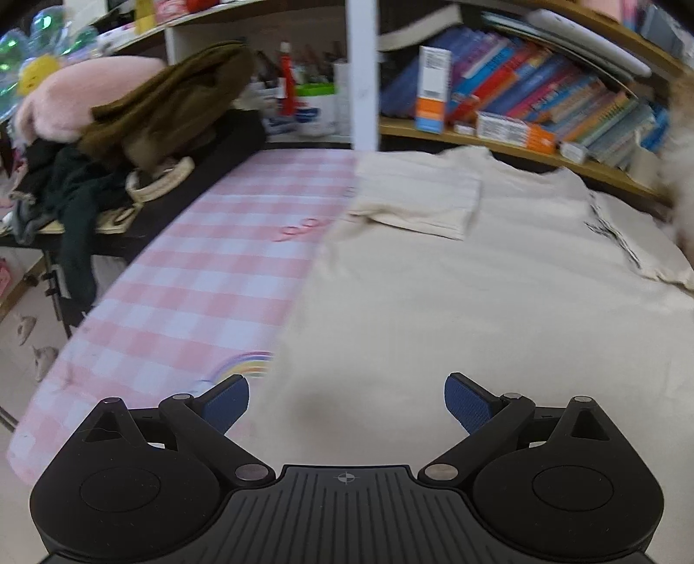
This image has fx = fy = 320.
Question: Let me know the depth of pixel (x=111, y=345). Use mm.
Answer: 216 mm

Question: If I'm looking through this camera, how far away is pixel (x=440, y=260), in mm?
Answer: 283 mm

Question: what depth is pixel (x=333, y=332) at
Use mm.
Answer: 226 mm

